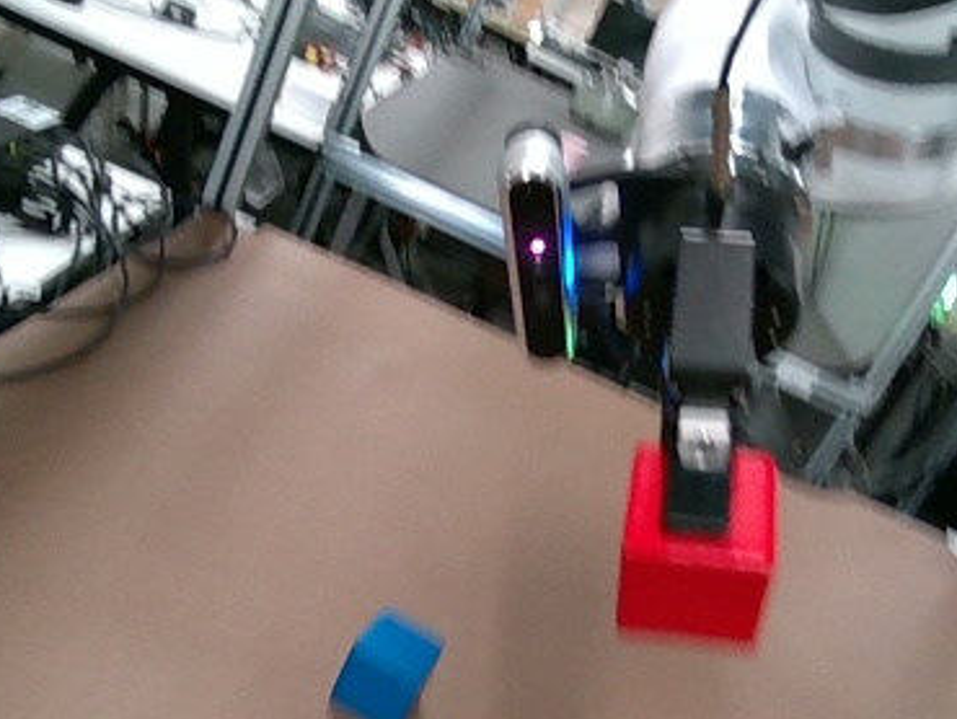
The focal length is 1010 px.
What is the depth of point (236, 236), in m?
1.277
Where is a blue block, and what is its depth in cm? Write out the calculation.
Pixel: (384, 673)
Edges: (362, 717), (413, 621)
Size in the image = √((413 - 362)² + (717 - 621)²) = 109 px
True size ≈ 6.9 cm
Depth = focal length × true size / size in the image = 1010 × 6.9 / 109 = 63.9 cm
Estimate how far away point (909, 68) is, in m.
0.488
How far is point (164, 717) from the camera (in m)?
0.585
